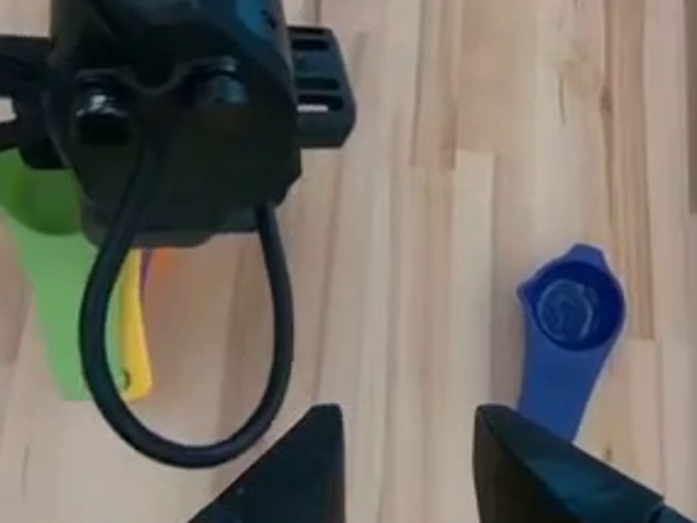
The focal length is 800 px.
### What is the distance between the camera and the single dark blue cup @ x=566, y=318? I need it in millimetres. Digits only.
443

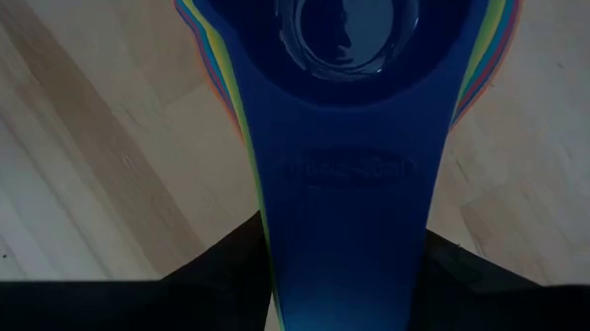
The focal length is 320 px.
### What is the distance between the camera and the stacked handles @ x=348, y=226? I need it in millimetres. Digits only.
73

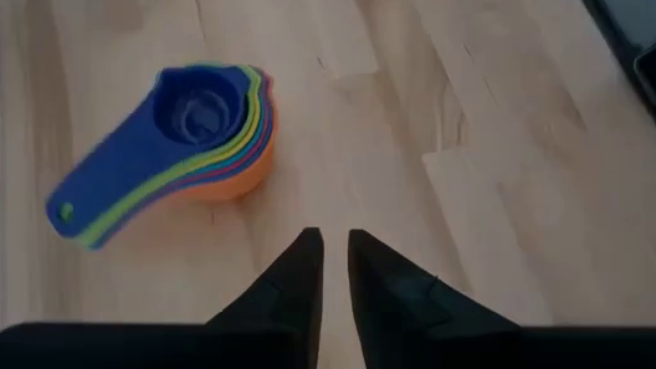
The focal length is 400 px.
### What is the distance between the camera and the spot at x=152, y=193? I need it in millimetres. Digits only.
213

